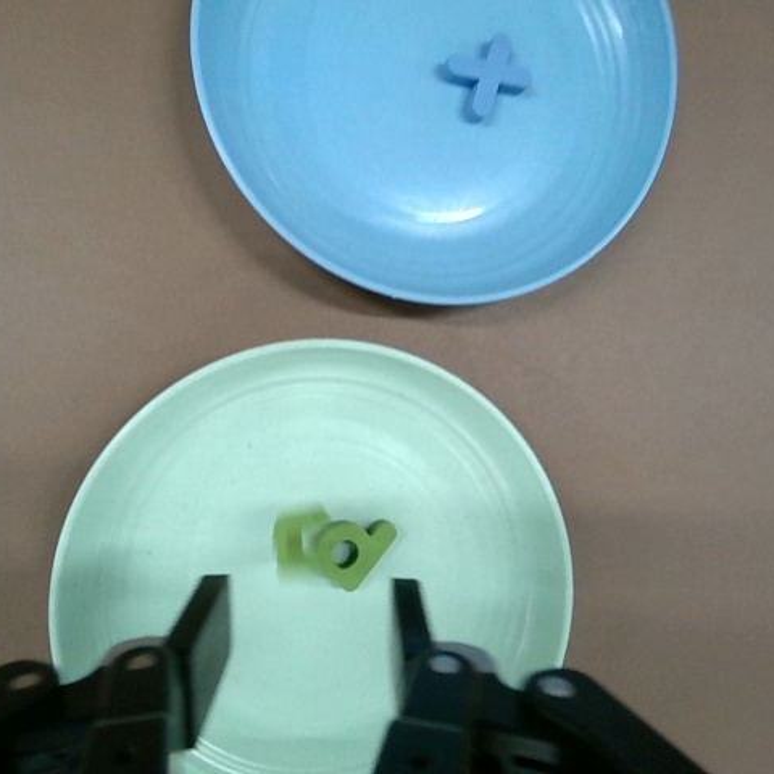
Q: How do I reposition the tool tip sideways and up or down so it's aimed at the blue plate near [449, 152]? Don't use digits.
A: Right two inches / up six inches
